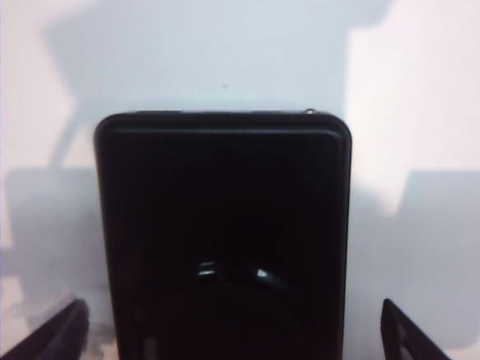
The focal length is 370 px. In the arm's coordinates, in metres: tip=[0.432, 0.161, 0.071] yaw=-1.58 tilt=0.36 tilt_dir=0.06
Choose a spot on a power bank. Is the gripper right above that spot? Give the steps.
Power bank: at (222, 219)
Where the gripper would land: (238, 283)
Error right in the image ~ -0.004 m
Error up in the image ~ 0.019 m
Image right, in the arm's axes = (cos(yaw), sin(yaw)) = (cos(-1.58), sin(-1.58)) = (-0.009, -1.000)
Image up, in the arm's axes = (-sin(yaw), cos(yaw)) = (1.000, -0.009)
Move = error right * image right + error up * image up = -0.004 * (-0.009, -1.000) + 0.019 * (1.000, -0.009) = (0.019, 0.004) m
New position = tip + move = (0.432, 0.161) + (0.019, 0.004) = (0.451, 0.165) m
Distance to move = sqrt(0.019**2 + 0.004**2) = 0.019 m
Lined up (within 0.02 m)? 0.019 < 0.02, so yes
